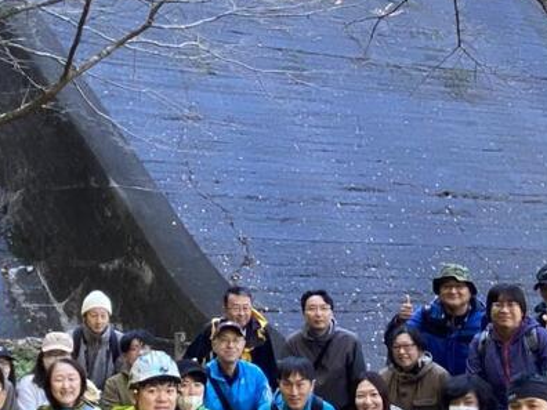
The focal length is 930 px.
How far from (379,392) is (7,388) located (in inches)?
69.1

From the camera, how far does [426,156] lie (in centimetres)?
1119

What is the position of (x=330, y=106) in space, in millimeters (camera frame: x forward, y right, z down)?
(11582, 701, -1206)

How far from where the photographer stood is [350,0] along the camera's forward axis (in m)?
14.1

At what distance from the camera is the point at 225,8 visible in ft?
41.1

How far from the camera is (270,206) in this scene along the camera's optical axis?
9.26 m

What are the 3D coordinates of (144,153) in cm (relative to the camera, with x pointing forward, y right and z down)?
(937, -130, -51)

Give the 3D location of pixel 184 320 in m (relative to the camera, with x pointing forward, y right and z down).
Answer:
(7.80, -0.75, 0.97)

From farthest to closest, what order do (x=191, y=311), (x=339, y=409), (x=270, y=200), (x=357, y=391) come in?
(x=270, y=200), (x=191, y=311), (x=339, y=409), (x=357, y=391)

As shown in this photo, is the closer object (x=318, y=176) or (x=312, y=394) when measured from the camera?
(x=312, y=394)

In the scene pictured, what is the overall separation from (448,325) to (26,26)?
724 cm

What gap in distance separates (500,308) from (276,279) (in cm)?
384

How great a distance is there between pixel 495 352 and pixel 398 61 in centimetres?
923

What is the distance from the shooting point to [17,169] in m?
10.2

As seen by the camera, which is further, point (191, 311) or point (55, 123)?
point (55, 123)

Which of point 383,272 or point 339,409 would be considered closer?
point 339,409

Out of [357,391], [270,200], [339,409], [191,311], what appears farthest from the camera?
[270,200]

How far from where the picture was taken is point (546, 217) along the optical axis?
10.8 meters

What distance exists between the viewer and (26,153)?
1013 cm

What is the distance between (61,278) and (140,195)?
1238mm

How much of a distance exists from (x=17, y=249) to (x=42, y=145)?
1.15 meters

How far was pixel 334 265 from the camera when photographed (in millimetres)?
8786

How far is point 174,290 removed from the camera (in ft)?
26.1
